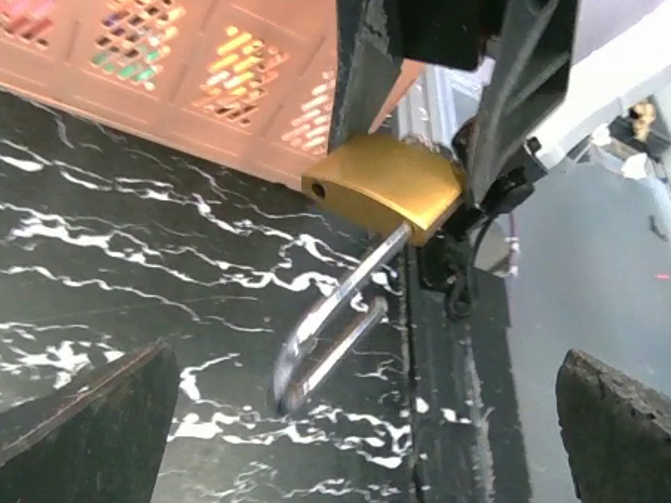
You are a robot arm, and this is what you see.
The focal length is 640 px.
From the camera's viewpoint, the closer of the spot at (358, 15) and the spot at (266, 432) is the spot at (358, 15).
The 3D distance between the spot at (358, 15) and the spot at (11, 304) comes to 31.1cm.
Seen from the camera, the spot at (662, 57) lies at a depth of 53.2cm.
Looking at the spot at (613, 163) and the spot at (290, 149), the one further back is the spot at (613, 163).
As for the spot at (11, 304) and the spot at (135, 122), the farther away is the spot at (135, 122).
